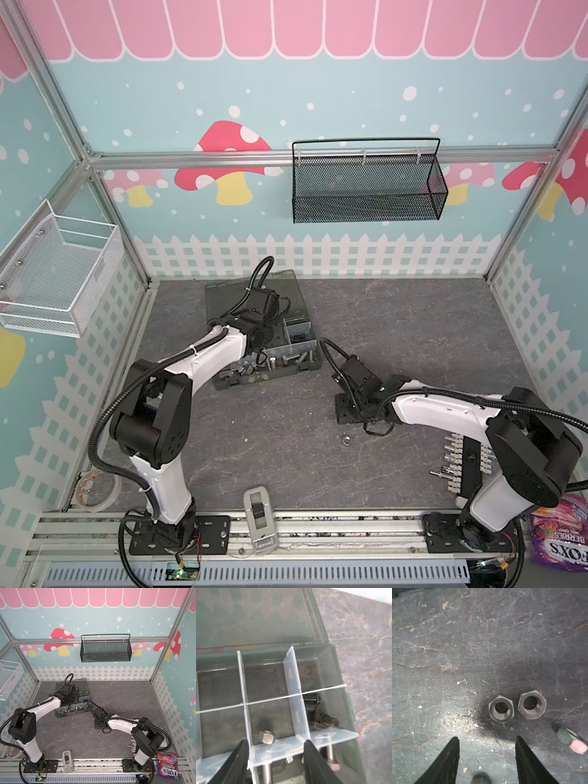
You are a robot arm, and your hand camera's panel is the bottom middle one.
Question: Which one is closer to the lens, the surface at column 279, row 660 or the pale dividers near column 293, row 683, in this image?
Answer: The pale dividers near column 293, row 683.

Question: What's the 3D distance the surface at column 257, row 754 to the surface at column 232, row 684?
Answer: 106 mm.

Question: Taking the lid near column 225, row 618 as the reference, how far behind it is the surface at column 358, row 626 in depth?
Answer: 106 mm.

